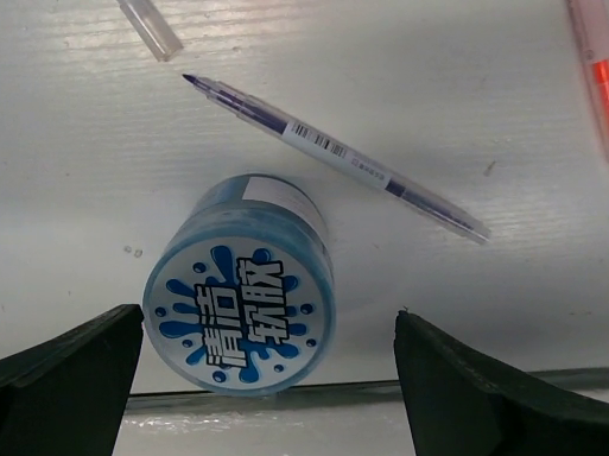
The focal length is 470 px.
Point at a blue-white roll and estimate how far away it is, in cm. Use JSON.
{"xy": [240, 302], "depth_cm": 15.0}
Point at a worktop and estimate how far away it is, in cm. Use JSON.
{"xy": [474, 50], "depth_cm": 17.9}
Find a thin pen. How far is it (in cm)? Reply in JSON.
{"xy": [343, 163], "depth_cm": 19.5}
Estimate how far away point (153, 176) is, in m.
0.204
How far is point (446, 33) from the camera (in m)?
0.177
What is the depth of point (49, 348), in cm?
10.4
